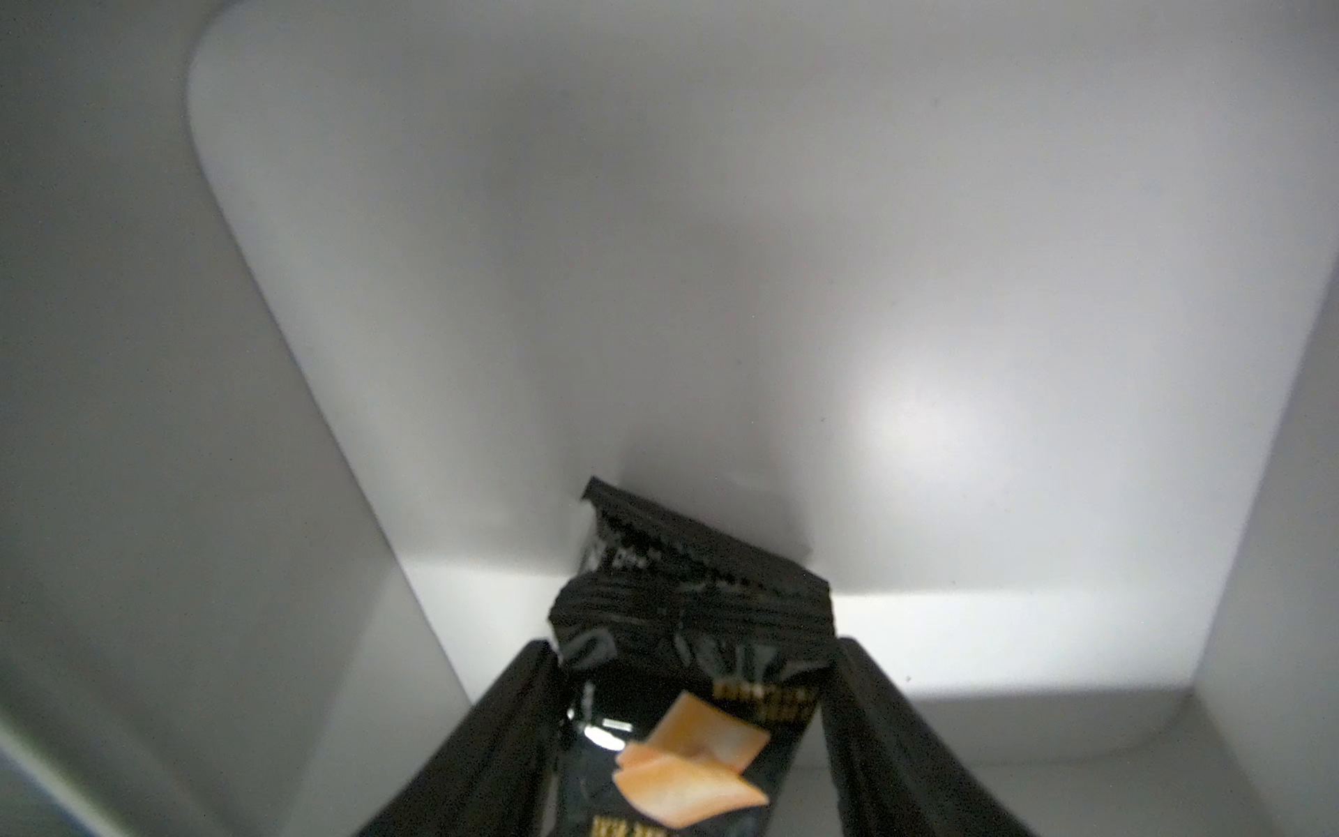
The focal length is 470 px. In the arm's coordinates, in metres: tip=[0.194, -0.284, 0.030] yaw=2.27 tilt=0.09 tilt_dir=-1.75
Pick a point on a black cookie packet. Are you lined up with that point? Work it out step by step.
Black cookie packet: at (695, 601)
Going straight down, the gripper lands at: (676, 671)
Offset right in the picture ≈ 0.004 m
Offset up in the picture ≈ 0.022 m
Picture right, in the arm's axes = (cos(yaw), sin(yaw)) = (cos(2.27), sin(2.27)) = (-0.644, 0.765)
Picture up, in the arm's axes = (-sin(yaw), cos(yaw)) = (-0.765, -0.644)
Move = offset right × picture right + offset up × picture up = 0.004 × (-0.644, 0.765) + 0.022 × (-0.765, -0.644) = (-0.019, -0.011) m
Target = tip + move = (0.194, -0.284) + (-0.019, -0.011) = (0.175, -0.295) m
Length of the move = √((-0.019)² + (-0.011)²) = 0.022 m
Lined up (within 0.02 m)? 0.022 ≥ 0.02, so no
